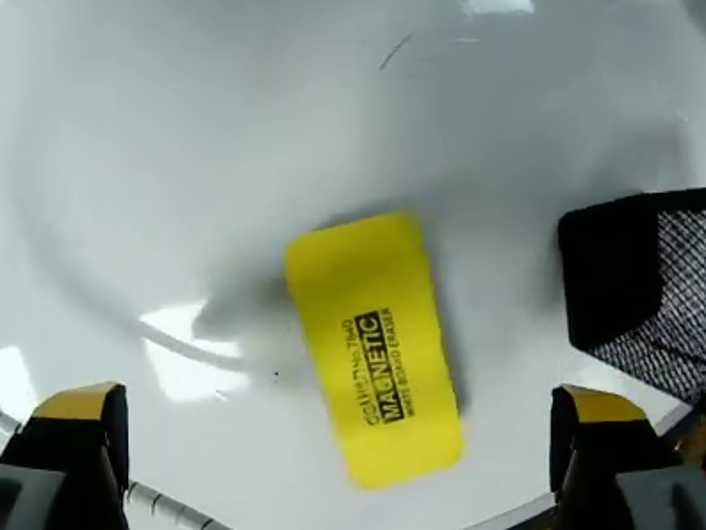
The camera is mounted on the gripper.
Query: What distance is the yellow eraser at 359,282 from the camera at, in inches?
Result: 5.3
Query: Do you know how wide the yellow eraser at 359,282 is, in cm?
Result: 4.8
